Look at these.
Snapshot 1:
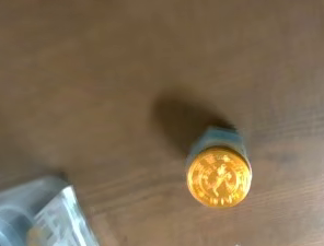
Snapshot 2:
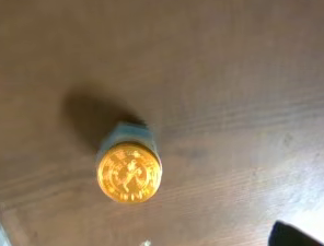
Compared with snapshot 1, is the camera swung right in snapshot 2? yes
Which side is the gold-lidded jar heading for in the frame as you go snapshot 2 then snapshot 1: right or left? right
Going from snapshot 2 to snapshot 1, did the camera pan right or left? left
